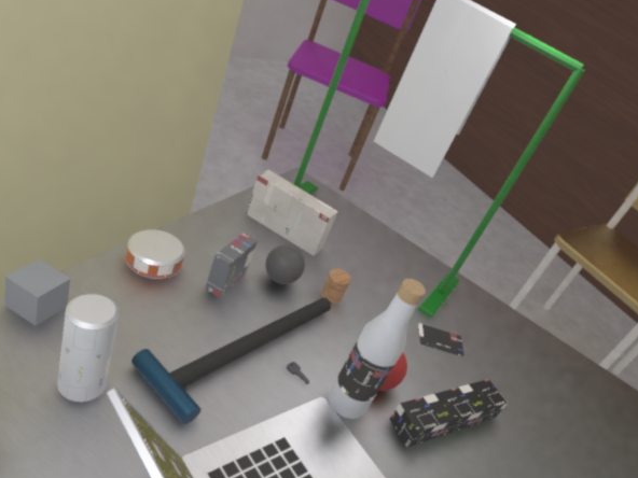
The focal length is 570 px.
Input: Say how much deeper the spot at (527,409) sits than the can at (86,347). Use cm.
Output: About 30.3 centimeters.
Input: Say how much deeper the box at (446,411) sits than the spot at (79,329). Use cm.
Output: About 19.8 centimeters.
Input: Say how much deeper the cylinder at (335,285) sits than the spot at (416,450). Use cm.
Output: About 17.4 centimeters.
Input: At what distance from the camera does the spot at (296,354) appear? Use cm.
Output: About 86.1 centimeters.
